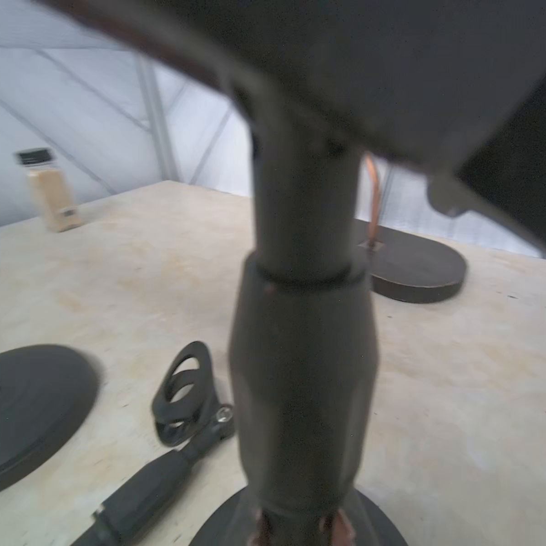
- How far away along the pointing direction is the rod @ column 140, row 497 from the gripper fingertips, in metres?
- Looks like 0.027m.
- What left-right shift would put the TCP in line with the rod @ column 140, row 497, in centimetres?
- About 7.8cm left, I think.
